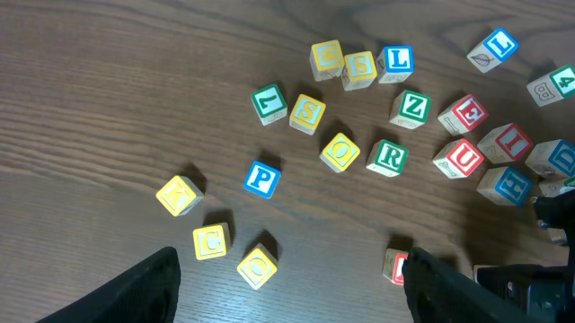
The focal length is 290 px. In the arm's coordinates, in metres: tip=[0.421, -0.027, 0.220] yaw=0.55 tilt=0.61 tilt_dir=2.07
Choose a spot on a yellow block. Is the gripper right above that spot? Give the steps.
Yellow block: at (256, 267)
Spot straight below the gripper: (280, 223)
Error right in the image ≈ -0.023 m
Error up in the image ≈ -0.042 m
Image right, in the arm's axes = (cos(yaw), sin(yaw)) = (cos(0.55), sin(0.55)) = (0.853, 0.523)
Image up, in the arm's axes = (-sin(yaw), cos(yaw)) = (-0.523, 0.853)
Move = error right · image right + error up · image up = -0.023 · (0.853, 0.523) + (-0.042) · (-0.523, 0.853) = (0.002, -0.048) m
New position = tip + move = (0.421, -0.027) + (0.002, -0.048) = (0.423, -0.075) m
Length of the move = √(0.002² + (-0.048)²) = 0.048 m
Lined up (within 0.02 m)? 0.048 ≥ 0.02, so no
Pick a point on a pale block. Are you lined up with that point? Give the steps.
Pale block: at (181, 194)
Spot straight below the gripper: (280, 223)
Error right in the image ≈ -0.100 m
Error up in the image ≈ 0.030 m
Image right, in the arm's axes = (cos(yaw), sin(yaw)) = (cos(0.55), sin(0.55)) = (0.853, 0.523)
Image up, in the arm's axes = (-sin(yaw), cos(yaw)) = (-0.523, 0.853)
Move = error right · image right + error up · image up = -0.100 · (0.853, 0.523) + 0.030 · (-0.523, 0.853) = (-0.101, -0.027) m
New position = tip + move = (0.421, -0.027) + (-0.101, -0.027) = (0.320, -0.054) m
Length of the move = √((-0.101)² + (-0.027)²) = 0.105 m
Lined up (within 0.02 m)? 0.105 ≥ 0.02, so no
